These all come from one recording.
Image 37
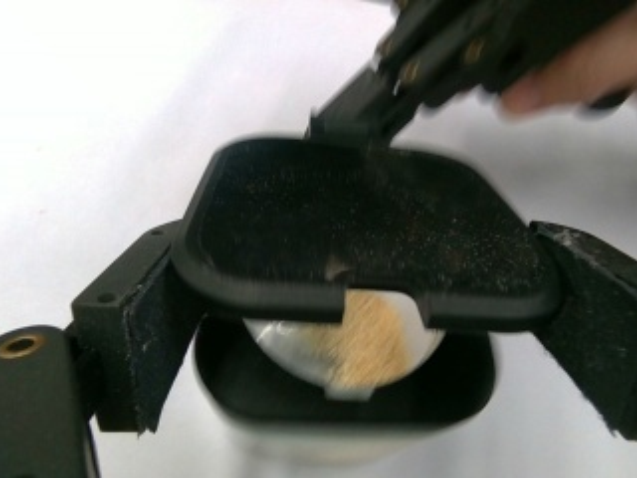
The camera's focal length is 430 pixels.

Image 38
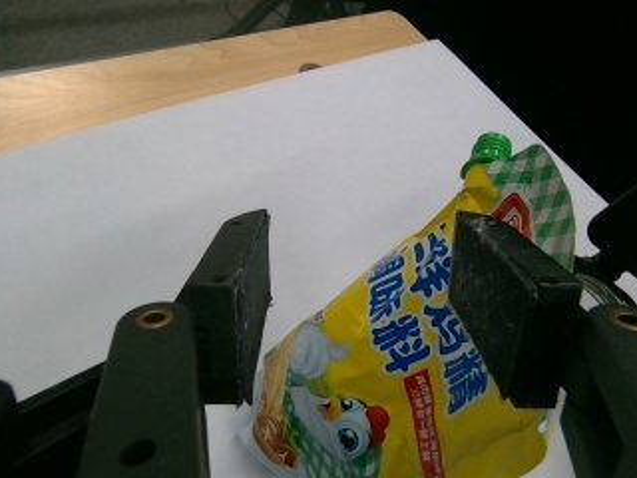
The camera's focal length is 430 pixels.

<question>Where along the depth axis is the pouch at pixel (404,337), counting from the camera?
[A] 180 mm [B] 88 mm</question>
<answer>A</answer>
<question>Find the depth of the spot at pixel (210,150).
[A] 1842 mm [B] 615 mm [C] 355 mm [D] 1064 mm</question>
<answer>C</answer>
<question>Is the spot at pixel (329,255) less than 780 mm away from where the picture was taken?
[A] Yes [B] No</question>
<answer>A</answer>
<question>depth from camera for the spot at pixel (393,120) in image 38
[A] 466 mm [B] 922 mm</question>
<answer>A</answer>
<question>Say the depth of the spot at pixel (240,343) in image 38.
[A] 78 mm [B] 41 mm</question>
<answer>A</answer>
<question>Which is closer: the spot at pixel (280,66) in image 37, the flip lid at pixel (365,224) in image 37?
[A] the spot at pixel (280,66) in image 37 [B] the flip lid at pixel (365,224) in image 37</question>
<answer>B</answer>
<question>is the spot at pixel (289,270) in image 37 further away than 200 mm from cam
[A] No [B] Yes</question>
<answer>A</answer>
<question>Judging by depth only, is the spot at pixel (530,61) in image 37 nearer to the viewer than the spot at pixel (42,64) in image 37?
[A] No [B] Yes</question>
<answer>B</answer>
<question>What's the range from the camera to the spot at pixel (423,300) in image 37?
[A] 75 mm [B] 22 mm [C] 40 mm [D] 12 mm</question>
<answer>A</answer>
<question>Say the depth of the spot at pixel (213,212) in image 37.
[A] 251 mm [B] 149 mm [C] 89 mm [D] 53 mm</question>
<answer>C</answer>
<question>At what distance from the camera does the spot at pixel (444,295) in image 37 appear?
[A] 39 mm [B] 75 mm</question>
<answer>B</answer>
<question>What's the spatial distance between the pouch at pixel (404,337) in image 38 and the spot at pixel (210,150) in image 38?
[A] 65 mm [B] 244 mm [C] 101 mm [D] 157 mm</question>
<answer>B</answer>
